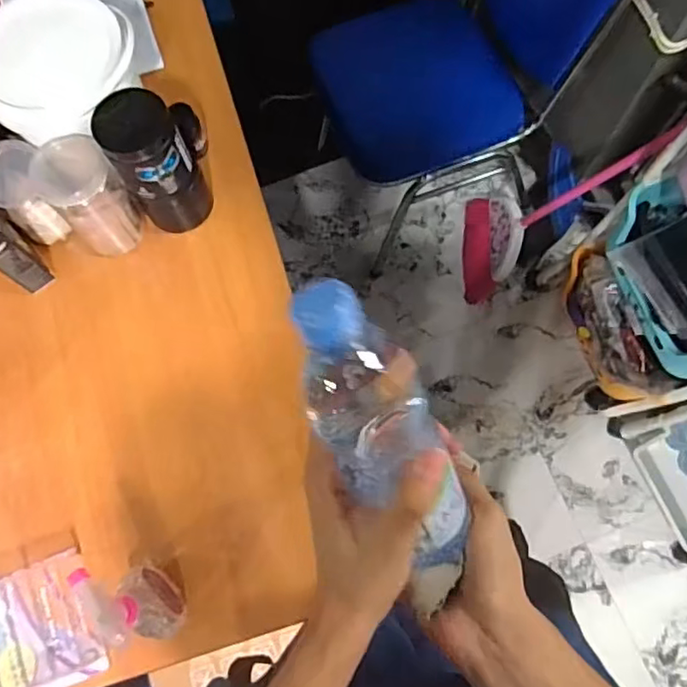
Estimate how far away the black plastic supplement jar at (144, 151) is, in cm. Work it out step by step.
Edges: (118, 90), (205, 220)
True size ≈ 21.4 cm
Apparent size = √((205 - 118)² + (220 - 90)²) = 156 px
Focal length ≈ 610 px
Distance from the camera = focal length × true size / apparent size = 610 × 21.4 / 156 = 83.7 cm
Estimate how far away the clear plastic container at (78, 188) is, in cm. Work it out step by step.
Edges: (45, 143), (135, 248)
True size ≈ 19.2 cm
Apparent size = √((135 - 45)² + (248 - 143)²) = 138 px
Distance from the camera = focal length × true size / apparent size = 610 × 19.2 / 138 = 84.9 cm
